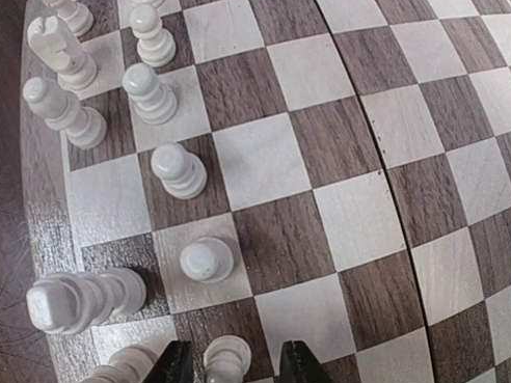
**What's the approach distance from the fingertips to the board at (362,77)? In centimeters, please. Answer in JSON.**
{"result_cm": 7.4}

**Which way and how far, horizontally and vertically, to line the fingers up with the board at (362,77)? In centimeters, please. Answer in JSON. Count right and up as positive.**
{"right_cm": 5.1, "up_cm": 6.8}

